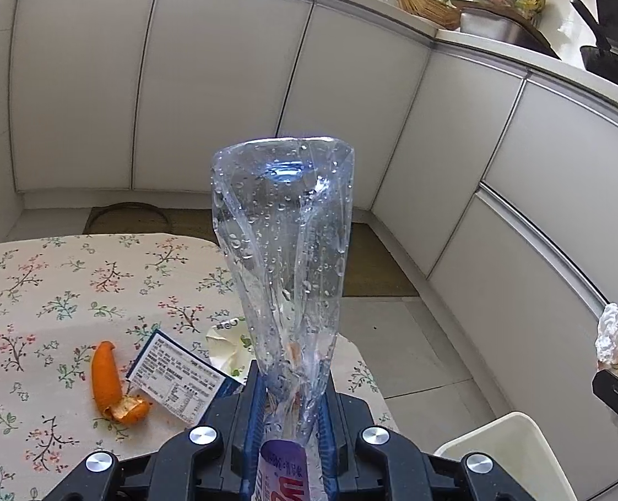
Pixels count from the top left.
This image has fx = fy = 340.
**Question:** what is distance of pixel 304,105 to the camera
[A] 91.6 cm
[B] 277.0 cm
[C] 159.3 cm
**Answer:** A

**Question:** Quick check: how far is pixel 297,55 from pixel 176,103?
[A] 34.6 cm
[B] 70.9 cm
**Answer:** A

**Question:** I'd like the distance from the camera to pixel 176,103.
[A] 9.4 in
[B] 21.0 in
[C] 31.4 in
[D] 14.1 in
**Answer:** C

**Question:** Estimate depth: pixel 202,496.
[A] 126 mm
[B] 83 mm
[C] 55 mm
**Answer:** C

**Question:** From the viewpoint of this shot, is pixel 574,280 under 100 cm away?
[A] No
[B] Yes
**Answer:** B

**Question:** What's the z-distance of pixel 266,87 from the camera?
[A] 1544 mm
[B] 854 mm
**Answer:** B

